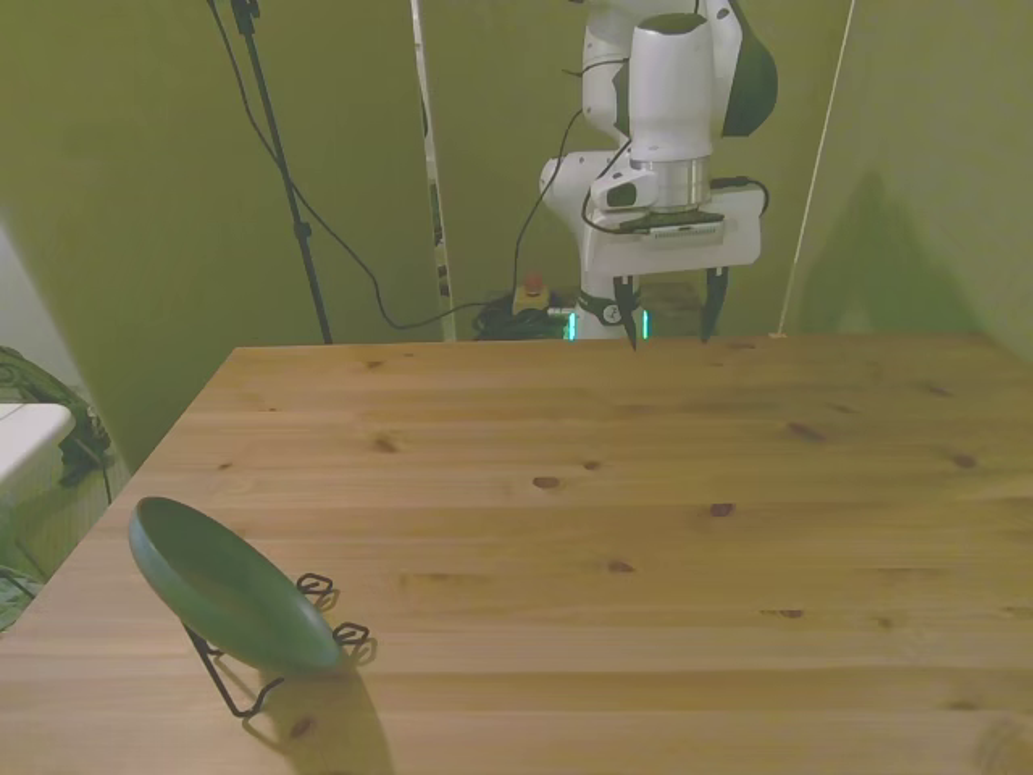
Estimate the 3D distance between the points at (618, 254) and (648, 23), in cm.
22.5
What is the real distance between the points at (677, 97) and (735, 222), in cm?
15.3
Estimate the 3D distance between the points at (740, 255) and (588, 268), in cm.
16.9
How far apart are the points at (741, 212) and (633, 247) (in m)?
0.120
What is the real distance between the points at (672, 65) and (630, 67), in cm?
5.0
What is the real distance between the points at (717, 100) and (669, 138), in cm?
10.4
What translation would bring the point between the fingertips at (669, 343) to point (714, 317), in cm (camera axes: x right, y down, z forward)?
4.6, -2.9, -2.9
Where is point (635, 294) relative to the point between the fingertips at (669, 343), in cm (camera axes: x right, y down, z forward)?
-4.9, -5.4, -4.0
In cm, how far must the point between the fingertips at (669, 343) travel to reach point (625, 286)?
9.8
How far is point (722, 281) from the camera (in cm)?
72.3
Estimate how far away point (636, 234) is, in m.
0.695
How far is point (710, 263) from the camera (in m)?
0.707
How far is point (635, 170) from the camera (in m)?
0.661
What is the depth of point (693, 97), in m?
0.605
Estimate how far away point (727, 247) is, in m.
0.697
